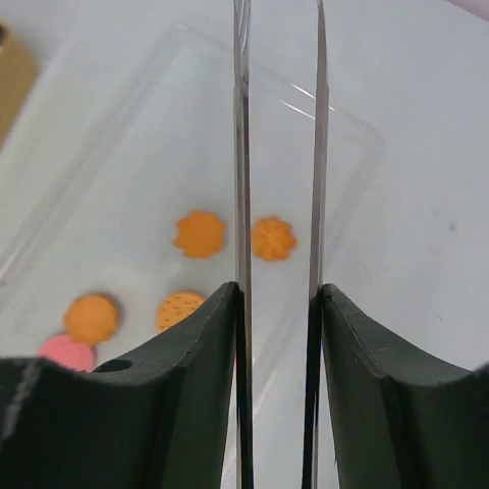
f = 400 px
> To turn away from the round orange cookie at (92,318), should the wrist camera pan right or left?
right
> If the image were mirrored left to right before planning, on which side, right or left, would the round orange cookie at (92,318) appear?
right
